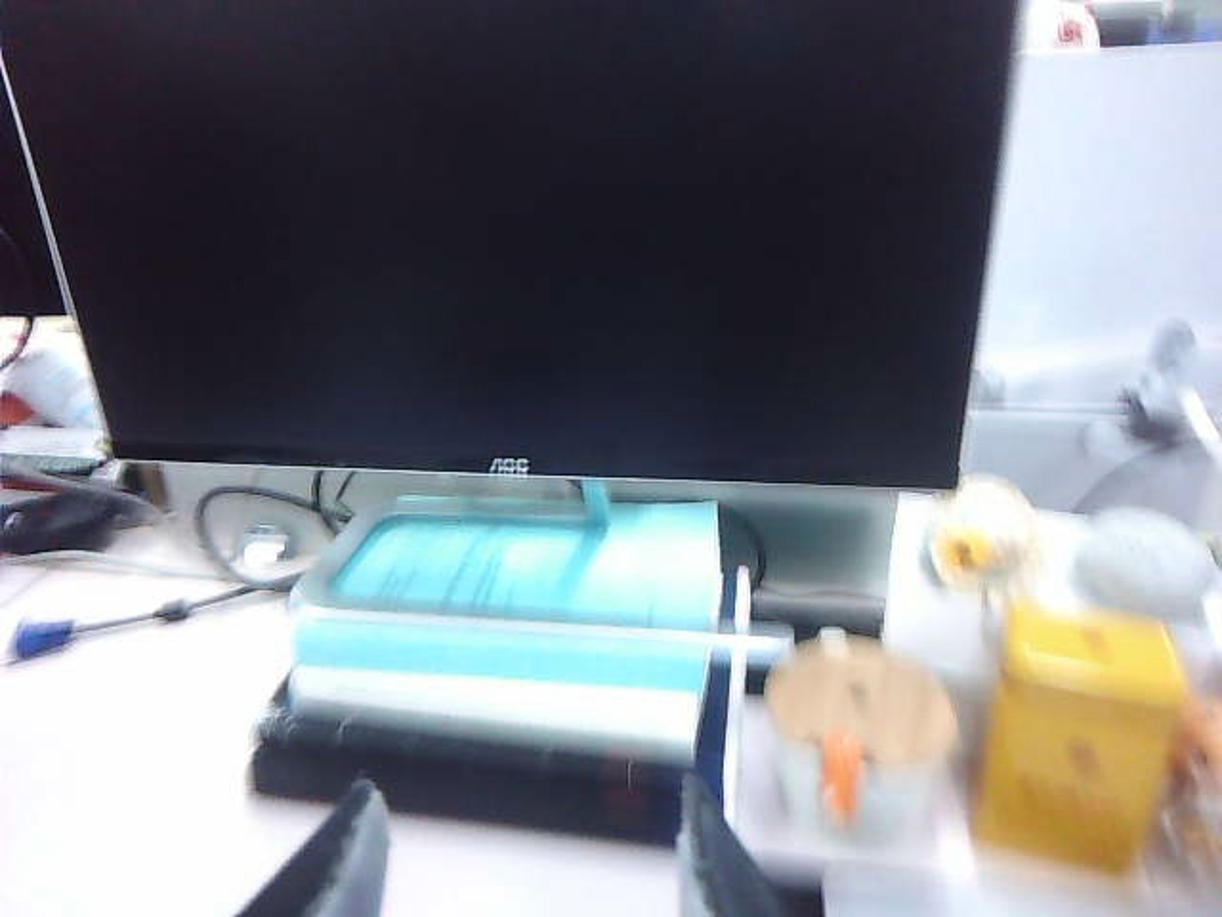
Judging from the image, the small box is about 13.8 centimetres long.
